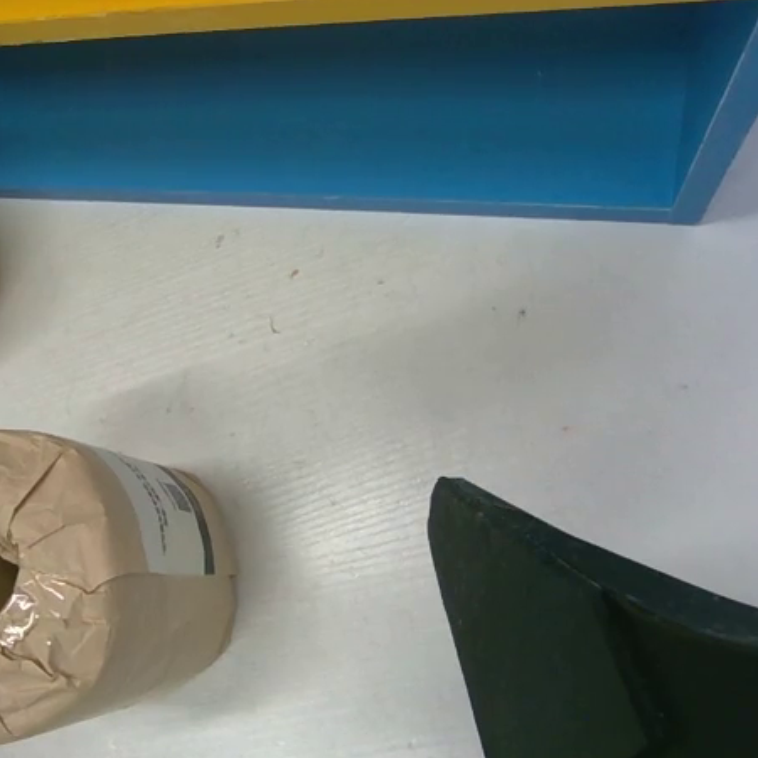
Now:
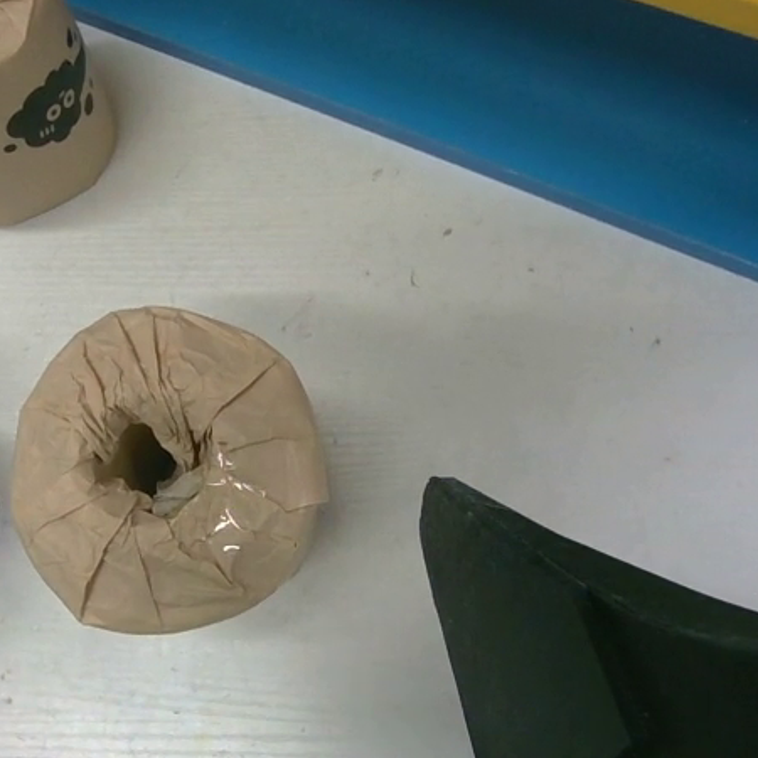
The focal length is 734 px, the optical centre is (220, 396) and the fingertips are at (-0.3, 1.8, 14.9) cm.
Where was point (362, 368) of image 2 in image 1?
[248, 424]
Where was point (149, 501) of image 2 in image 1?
out of view
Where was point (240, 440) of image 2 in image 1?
[34, 536]
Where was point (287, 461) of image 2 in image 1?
[81, 544]
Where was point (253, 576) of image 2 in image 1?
[74, 664]
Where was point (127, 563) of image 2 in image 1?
out of view
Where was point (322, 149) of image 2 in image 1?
[167, 234]
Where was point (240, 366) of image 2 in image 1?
[30, 466]
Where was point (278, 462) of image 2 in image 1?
[72, 547]
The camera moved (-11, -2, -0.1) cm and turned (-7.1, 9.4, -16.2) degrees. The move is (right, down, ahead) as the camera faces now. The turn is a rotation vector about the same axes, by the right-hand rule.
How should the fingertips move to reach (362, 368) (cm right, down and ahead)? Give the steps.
Match in image 1: (248, 424)
Lens distortion: small
Corrected for the turn = (248, 424) rotated by (7.1, -9.4, 16.2) degrees = (132, 323)
Shift in x = 132 - 362 = -230 px
Pixels from centre = 132 - 220 = -88 px
Depth = (focal length · move right - pixels from centre · move ahead) / shift = (734 · (-11) - (-88) · (-0.1)) / (-230) = (-8074 - 8.8) / (-230) = -8082.8 / (-230) = 35.1 cm
Right of the camera = (x - centre x) · depth / focal length = (362 - 220) · 35.1 / 734 = 6.8 cm
Down from the camera = (y - centre y) · depth / focal length = (368 - 396) · 35.1 / 734 = -1.3 cm
From the fingertips = (right, down, depth) - fingertips = (6.8, -1.3, 35.1) - (-0.3, 1.8, 14.9) = (7.1, -3.1, 20.2) cm
Would the fingertips close on that exact spot? no
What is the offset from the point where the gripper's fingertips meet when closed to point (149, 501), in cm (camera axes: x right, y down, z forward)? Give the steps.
Match in image 1: out of view, so can't triangulate
Estimated depth ≈ 23.8 cm
Right of the camera = (x - centre x) · depth / focal length = (149 - 220) · 23.8 / 734 = -2.3 cm
Down from the camera = (y - centre y) · depth / focal length = (501 - 396) · 23.8 / 734 = 3.4 cm
From the fingertips = (right, down, depth) - fingertips = (-2.3, 3.4, 23.8) - (-0.3, 1.8, 14.9) = (-2.0, 1.6, 8.9) cm
Would the fingertips close on that exact spot? no
